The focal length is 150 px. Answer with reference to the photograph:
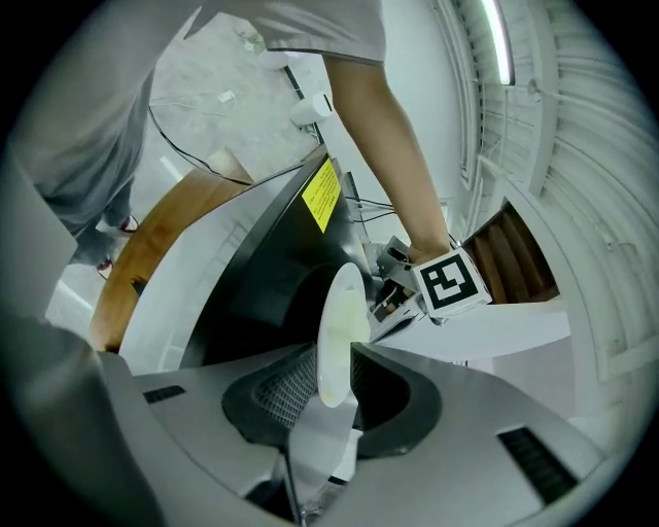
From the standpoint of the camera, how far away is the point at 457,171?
387.6 centimetres

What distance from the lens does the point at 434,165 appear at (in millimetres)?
4109

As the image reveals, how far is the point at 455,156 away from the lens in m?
3.571

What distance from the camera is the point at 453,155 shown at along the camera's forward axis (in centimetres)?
358.3

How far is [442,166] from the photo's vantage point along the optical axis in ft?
13.144
